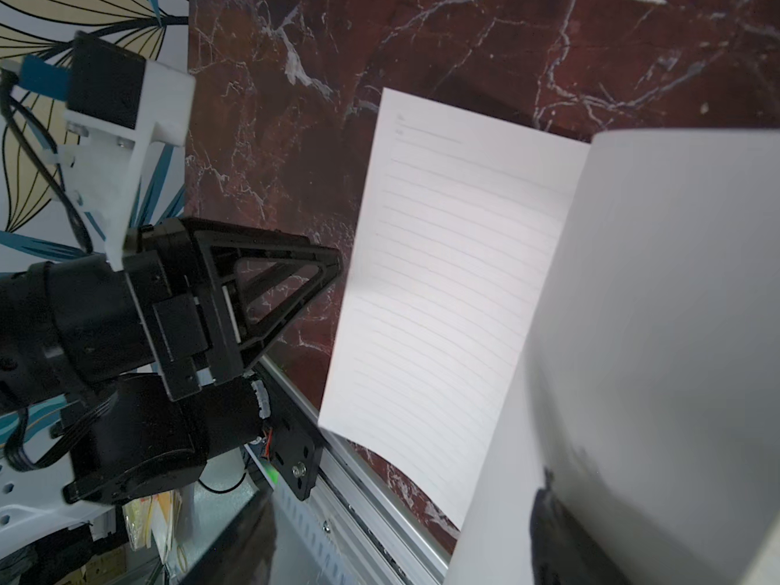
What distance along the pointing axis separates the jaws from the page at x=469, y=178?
155 mm.

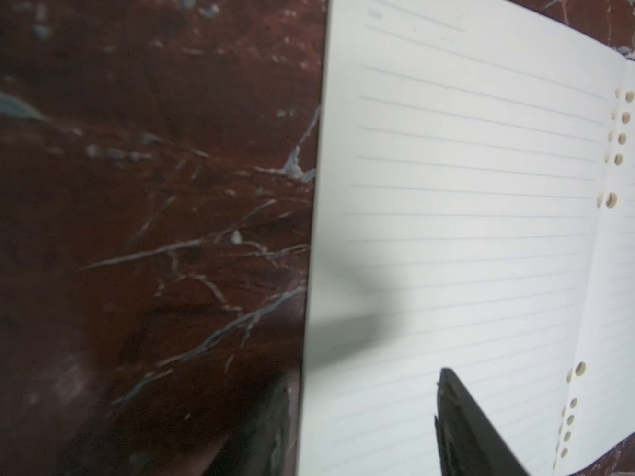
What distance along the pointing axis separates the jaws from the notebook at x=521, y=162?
62 mm.

